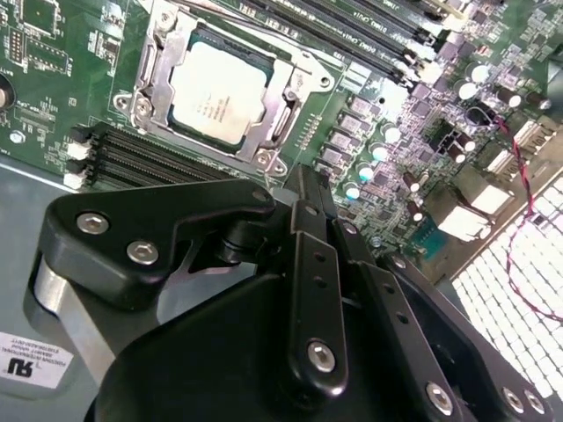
- what is distance between point 400,183 and the cpu cover at 287,87
(Unit: cm)
= 9.0
- i need the depth for the cpu cover at 287,87
(Unit: cm)
= 17.9
- depth from camera for point 400,183
(Unit: cm)
= 21.1
- I'd like to know how much farther point 319,66 is than point 413,380 from where the camera is. (Unit: cm)
= 10.8
